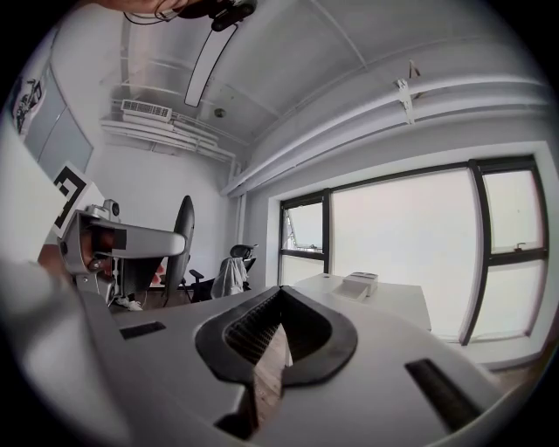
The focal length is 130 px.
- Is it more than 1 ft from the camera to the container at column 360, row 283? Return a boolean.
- True
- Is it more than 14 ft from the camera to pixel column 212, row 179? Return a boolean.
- False
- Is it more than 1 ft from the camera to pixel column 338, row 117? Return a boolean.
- True
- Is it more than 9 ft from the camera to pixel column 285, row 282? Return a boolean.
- False
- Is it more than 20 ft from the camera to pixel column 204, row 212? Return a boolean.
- False
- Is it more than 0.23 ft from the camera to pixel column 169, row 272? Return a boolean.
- True
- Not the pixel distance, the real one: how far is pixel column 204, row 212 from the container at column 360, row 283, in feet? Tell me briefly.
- Estimated: 9.1 ft.
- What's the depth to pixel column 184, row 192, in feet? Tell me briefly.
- Around 7.3 ft.
